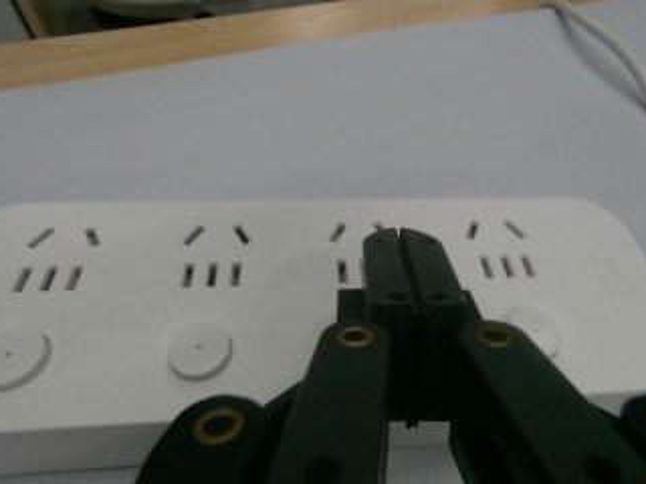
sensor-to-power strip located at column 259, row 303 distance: 11.6 cm
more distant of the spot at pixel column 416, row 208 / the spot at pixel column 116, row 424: the spot at pixel column 416, row 208
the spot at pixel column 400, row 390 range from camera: 8.0 cm
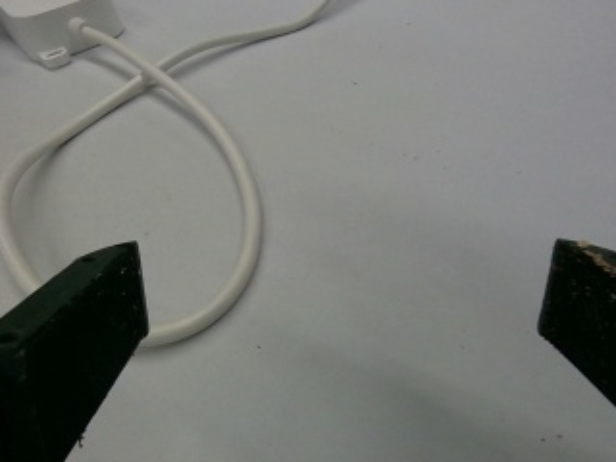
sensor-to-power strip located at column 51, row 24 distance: 26.8 cm
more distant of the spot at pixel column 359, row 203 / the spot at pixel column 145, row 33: the spot at pixel column 145, row 33
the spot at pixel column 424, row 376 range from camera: 13.5 cm
